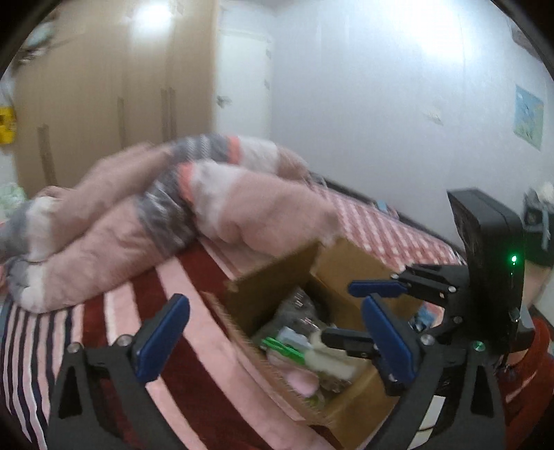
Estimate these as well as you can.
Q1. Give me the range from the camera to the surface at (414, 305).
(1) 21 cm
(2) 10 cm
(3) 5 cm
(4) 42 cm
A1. 1

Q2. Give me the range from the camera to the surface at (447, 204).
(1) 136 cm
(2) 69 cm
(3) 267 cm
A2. 1

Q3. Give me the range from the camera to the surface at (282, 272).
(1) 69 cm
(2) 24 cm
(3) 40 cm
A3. 2

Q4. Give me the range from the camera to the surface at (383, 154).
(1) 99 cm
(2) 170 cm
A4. 2

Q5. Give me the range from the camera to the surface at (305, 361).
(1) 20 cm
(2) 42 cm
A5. 1

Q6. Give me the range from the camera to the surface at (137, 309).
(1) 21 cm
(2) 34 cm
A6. 2

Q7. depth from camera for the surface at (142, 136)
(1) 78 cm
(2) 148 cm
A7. 2

